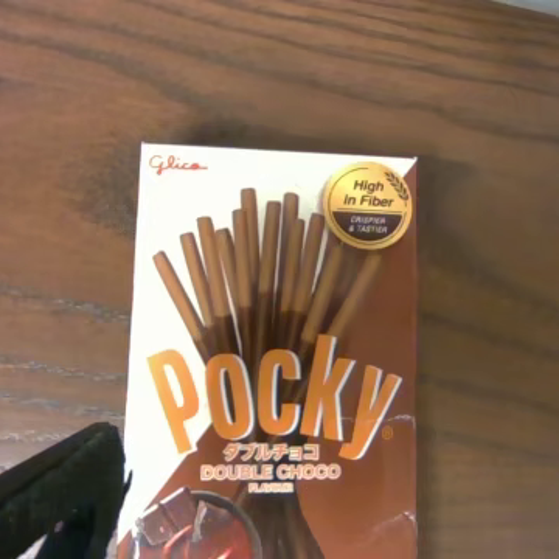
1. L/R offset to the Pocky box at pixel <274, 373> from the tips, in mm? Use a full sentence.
The off-center distance of the Pocky box at pixel <274, 373> from the gripper centerline is 21 mm to the left.
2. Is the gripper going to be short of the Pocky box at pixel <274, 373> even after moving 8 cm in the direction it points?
no
